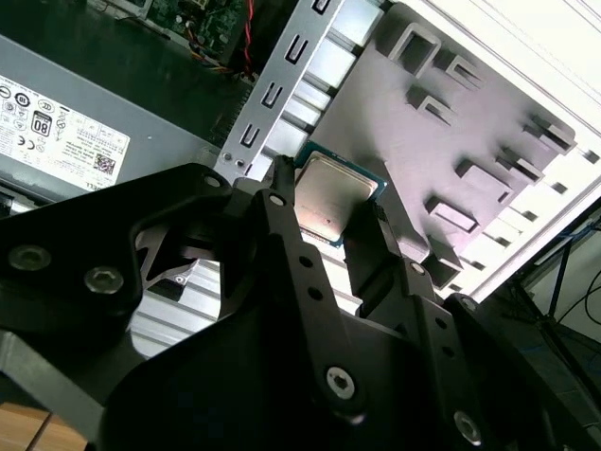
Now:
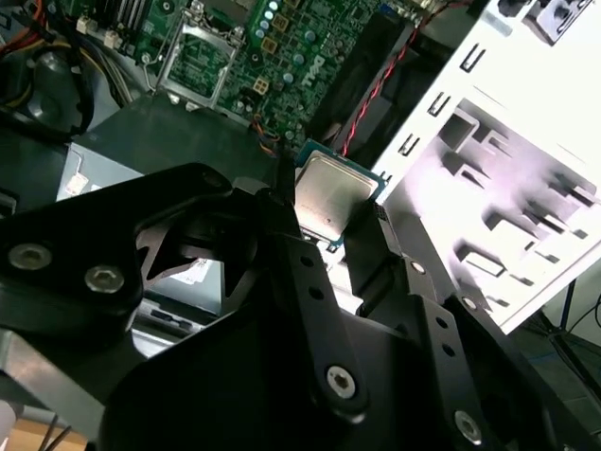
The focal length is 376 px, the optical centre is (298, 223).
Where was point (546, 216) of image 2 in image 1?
[519, 160]
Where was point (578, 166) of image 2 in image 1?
[555, 106]
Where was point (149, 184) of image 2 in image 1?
on the gripper
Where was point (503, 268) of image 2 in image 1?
[475, 223]
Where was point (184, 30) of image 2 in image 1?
out of view
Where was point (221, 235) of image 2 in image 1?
on the gripper
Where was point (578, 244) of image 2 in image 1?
[558, 200]
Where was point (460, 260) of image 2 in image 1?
[429, 212]
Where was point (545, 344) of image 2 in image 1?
[534, 335]
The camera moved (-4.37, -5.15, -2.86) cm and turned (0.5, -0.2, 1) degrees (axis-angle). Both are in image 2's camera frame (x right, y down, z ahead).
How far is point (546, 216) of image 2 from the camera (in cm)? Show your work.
Match in image 1: (519, 160)
Lens distortion: small
With the camera's turn undone = (519, 160) rotated by (-0.5, 0.2, -1) degrees = (519, 159)
Shift in y = 159 - 216 = -57 px
Pixels from centre = 159 - 223 = -64 px
Depth = (focal length * move down - pixels from centre * move ahead) / shift = (376 * (-5.15) - (-64) * (-2.86)) / (-57) = (-1936.4 - 183.04) / (-57) = -2119.44 / (-57) = 37.2 cm
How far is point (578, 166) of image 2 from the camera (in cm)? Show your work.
Match in image 1: (555, 106)
Lens distortion: small
With the camera's turn undone = (555, 106) rotated by (-0.5, 0.2, -1) degrees = (554, 105)
Shift in y = 105 - 166 = -61 px
Pixels from centre = 105 - 223 = -118 px
Depth = (focal length * move down - pixels from centre * move ahead) / shift = (376 * (-5.15) - (-118) * (-2.86)) / (-61) = (-1936.4 - 337.48) / (-61) = -2273.88 / (-61) = 37.3 cm
